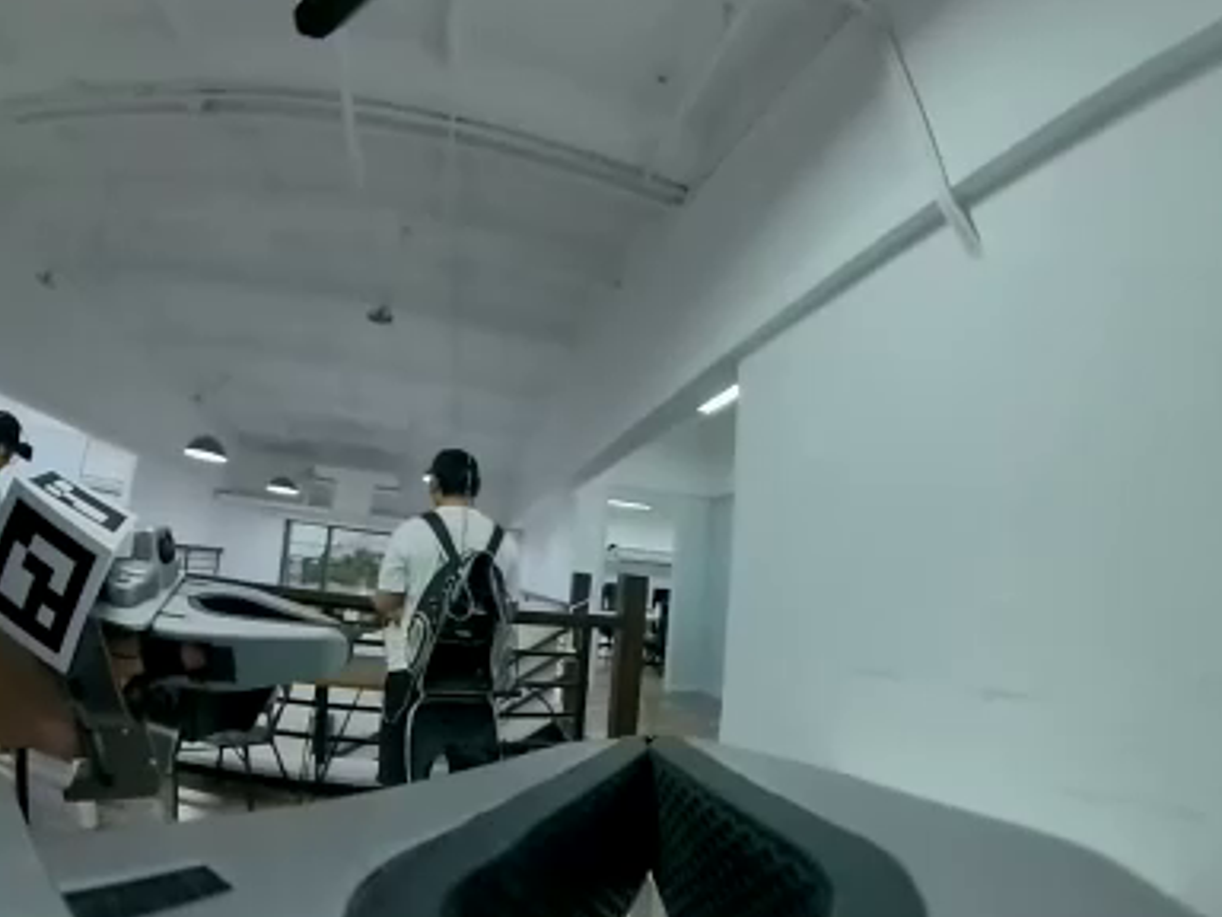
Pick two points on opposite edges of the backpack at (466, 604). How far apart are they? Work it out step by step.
True span ~ 32.0 cm
Edges: (415, 604), (510, 604)
Apparent span = 510 - 415 = 95 px
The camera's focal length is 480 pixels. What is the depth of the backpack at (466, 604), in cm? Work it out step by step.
Depth = focal length * true span / apparent span = 480 * 32.0 / 95 = 161.7 cm
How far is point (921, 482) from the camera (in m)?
1.035
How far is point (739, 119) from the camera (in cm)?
196.2
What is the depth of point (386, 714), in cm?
145.4
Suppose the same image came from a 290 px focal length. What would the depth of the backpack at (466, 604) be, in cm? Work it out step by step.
Depth = focal length * true span / apparent span = 290 * 32.0 / 95 = 97.7 cm
